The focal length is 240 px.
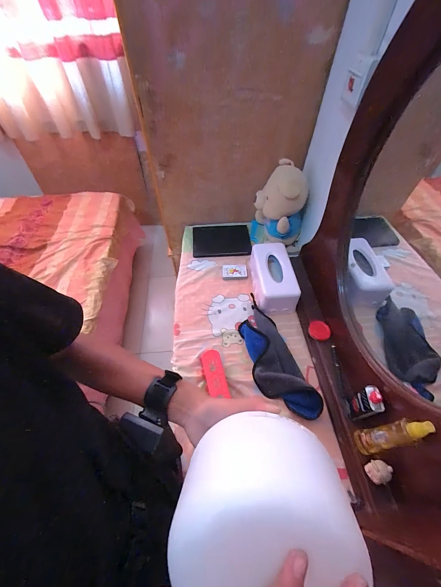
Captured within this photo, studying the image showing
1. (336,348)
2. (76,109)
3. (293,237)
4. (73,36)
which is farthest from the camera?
(76,109)

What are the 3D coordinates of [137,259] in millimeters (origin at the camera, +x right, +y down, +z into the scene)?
(-648, -270, 1910)

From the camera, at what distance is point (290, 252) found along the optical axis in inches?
37.90

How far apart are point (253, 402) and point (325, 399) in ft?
1.44

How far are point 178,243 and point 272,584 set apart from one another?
3.710 feet

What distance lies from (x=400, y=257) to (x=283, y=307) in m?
0.58

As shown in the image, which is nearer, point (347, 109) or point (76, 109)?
point (347, 109)

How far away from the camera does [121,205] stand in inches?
69.10

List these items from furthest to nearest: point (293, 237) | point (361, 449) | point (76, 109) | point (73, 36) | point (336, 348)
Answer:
1. point (76, 109)
2. point (73, 36)
3. point (293, 237)
4. point (336, 348)
5. point (361, 449)

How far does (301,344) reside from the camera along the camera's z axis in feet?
2.49

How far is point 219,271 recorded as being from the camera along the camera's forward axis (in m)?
0.91

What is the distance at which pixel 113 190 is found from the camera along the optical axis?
179.7 cm

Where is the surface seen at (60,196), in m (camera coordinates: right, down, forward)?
(-1.002, -0.608, 1.533)

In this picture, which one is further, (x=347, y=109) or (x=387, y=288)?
(x=387, y=288)

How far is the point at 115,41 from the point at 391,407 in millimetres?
1403

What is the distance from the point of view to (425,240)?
4.360ft

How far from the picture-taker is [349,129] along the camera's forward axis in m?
0.58

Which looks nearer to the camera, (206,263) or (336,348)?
(336,348)

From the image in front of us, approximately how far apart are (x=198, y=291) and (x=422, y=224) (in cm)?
134.6

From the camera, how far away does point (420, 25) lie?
37.0cm

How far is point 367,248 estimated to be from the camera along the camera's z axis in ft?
2.75

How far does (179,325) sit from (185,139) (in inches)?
25.99

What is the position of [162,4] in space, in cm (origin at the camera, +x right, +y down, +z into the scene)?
(-9.4, -47.4, 40.0)
